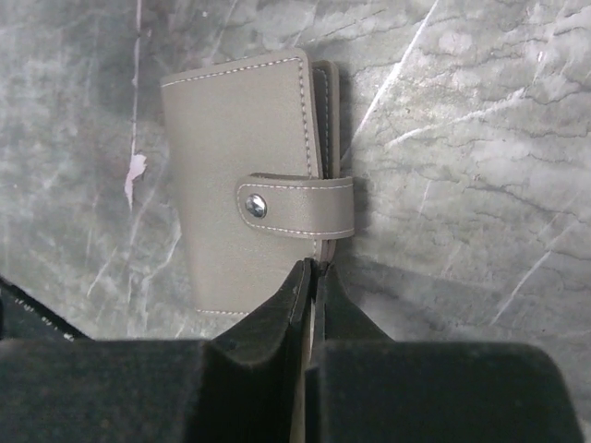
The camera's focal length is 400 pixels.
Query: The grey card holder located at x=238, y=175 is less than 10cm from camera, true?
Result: no
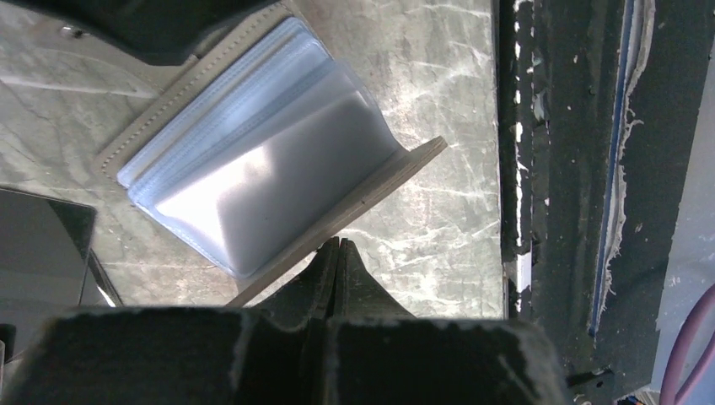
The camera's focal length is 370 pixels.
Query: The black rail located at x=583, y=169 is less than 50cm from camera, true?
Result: yes
